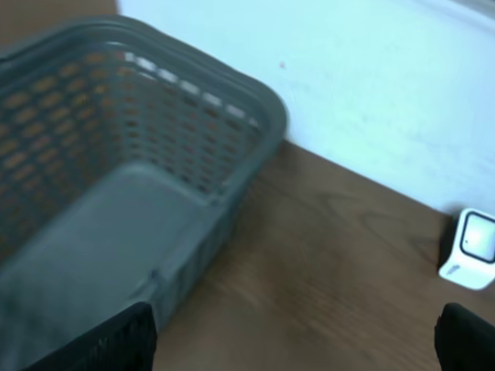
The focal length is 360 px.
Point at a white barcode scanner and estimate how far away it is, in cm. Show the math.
Location: (472, 240)
Edge pixels: (460, 284), (484, 213)
Size in the image = √((484 − 460)² + (284 − 213)²) = 75 px
Real size ≈ 13.8 cm
Distance from the camera = focal length × real size ÷ size in the image = 360 × 13.8 ÷ 75 = 66.2 cm
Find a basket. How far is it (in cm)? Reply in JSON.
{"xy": [112, 135], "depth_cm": 57.3}
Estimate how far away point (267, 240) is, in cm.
63.6
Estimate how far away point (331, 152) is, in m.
0.757
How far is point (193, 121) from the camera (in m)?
0.507
